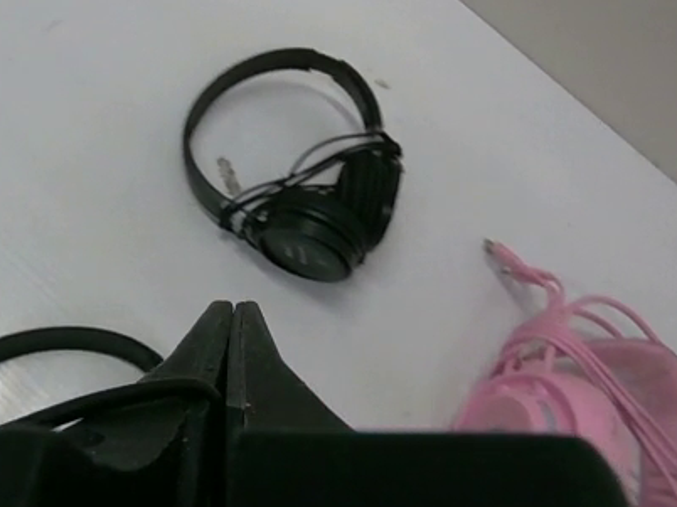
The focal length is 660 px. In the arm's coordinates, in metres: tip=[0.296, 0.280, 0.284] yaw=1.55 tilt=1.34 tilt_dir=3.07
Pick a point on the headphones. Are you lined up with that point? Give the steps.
Headphones: at (317, 228)
Going straight down, the gripper lands at: (143, 464)
Error right in the picture ≈ 0.089 m
Error up in the picture ≈ 0.134 m
Picture right, in the arm's axes = (cos(yaw), sin(yaw)) = (cos(1.55), sin(1.55)) = (0.021, 1.000)
Picture up, in the arm's axes = (-sin(yaw), cos(yaw)) = (-1.000, 0.021)
Move = error right · picture right + error up · picture up = 0.089 · (0.021, 1.000) + 0.134 · (-1.000, 0.021) = (-0.132, 0.092) m
New position = tip + move = (0.296, 0.280) + (-0.132, 0.092) = (0.164, 0.372) m
Distance to move = √((-0.132)² + 0.092²) = 0.161 m
Lined up (within 0.02 m)? 0.161 ≥ 0.02, so no
